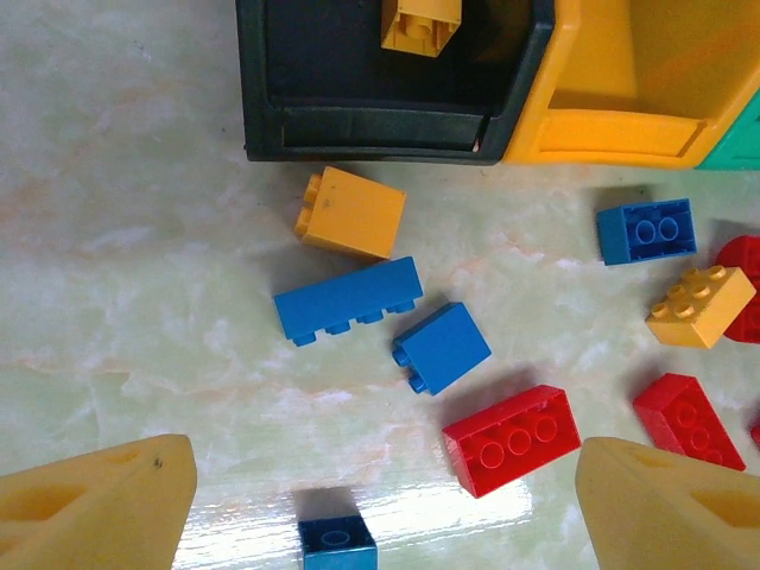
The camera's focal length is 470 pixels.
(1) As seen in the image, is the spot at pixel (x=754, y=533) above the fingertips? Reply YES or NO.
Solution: NO
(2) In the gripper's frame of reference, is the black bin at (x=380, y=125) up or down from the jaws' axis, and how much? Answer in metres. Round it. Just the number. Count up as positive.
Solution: 0.03
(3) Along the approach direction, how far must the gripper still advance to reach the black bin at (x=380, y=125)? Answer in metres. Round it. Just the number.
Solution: 0.14
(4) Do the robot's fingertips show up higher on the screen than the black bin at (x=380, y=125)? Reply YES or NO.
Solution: NO
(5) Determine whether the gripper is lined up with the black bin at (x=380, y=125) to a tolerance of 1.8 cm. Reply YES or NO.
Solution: NO
